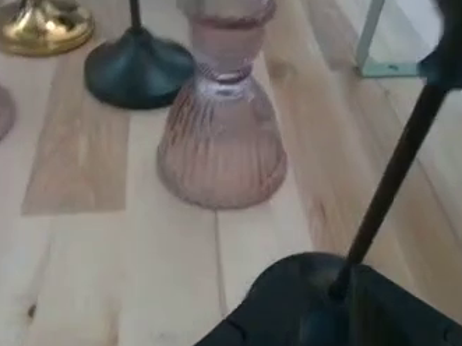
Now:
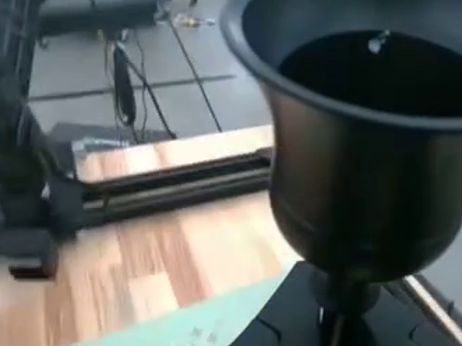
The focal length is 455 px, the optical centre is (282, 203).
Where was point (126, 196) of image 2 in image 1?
out of view
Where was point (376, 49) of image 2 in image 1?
out of view
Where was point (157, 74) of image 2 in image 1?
out of view
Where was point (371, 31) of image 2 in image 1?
moved
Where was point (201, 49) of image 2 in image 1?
out of view
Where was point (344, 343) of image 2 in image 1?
on the gripper
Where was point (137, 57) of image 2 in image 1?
out of view
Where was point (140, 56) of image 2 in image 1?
out of view
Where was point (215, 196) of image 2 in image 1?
out of view
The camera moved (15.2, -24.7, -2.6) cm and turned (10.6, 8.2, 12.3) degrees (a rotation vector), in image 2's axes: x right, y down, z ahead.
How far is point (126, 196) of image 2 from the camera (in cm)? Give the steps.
Match in image 1: out of view, so can't triangulate
Depth by eye ≈ 61.1 cm
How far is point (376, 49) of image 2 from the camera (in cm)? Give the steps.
Match in image 1: out of view, so can't triangulate
Depth by eye ≈ 7.8 cm
